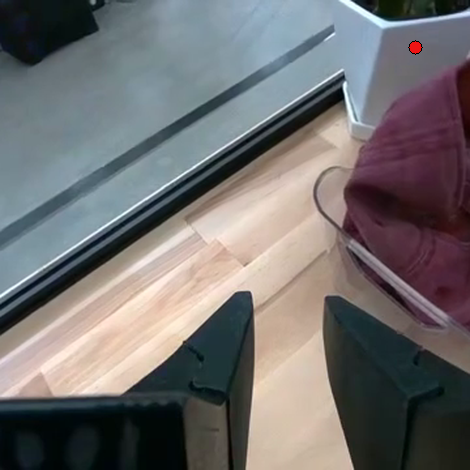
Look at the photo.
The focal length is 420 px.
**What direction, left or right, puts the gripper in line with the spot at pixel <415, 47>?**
Right.

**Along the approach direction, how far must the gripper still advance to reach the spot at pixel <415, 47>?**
268 mm.

